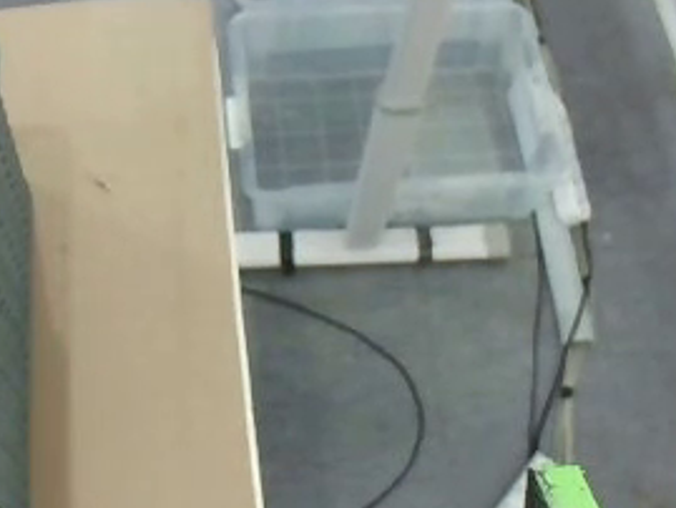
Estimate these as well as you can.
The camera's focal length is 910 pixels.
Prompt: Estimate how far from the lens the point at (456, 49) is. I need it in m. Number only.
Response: 1.62

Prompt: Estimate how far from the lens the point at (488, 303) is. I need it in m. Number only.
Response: 1.47

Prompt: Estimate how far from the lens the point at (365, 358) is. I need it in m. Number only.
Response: 1.41

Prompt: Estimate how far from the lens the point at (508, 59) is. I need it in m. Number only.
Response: 1.59

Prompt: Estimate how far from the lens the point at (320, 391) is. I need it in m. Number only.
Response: 1.38

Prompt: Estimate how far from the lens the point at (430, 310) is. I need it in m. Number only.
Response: 1.45

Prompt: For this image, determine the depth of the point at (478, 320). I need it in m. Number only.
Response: 1.45

